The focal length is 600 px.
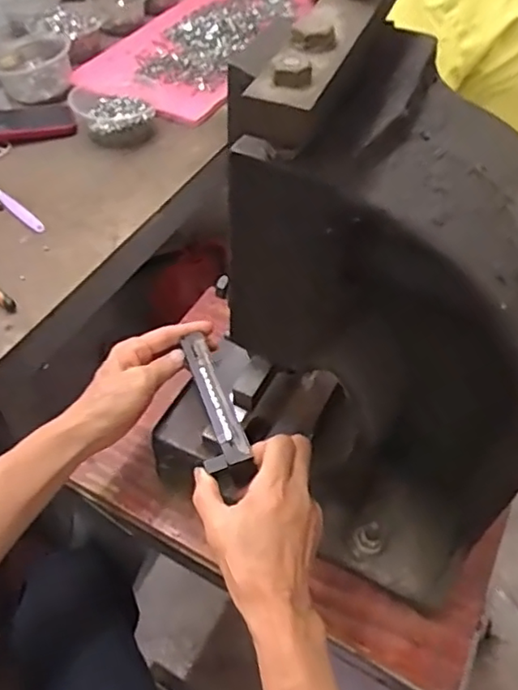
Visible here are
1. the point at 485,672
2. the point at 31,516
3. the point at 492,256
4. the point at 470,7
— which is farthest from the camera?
the point at 485,672

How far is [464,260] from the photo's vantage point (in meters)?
0.309

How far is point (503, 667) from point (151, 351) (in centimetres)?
95.8

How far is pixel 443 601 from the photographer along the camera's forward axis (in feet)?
1.696

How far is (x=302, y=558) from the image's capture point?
408 millimetres

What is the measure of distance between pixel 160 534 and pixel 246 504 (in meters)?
0.183

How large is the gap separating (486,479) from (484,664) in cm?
78.3

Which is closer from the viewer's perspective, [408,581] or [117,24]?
[408,581]

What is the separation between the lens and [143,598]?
1.135m

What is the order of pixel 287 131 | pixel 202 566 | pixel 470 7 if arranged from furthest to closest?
1. pixel 470 7
2. pixel 202 566
3. pixel 287 131

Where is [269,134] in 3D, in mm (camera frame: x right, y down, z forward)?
(4, -96, 273)

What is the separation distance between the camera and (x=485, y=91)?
2.525ft

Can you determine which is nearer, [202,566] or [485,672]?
[202,566]

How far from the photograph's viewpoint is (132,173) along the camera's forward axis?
2.799ft

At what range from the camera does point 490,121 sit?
35.7 centimetres

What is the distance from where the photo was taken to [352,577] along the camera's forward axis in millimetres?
542

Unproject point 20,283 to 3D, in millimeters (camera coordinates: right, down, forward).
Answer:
(-276, -72, 682)

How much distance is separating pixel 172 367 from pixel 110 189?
37.9 centimetres

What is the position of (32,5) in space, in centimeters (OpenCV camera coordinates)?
(-39.6, -59.5, 102.7)

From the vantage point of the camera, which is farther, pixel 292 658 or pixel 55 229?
pixel 55 229

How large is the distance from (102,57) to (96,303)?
516 millimetres

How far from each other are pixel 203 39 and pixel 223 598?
1.006 metres

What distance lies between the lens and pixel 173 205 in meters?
0.804
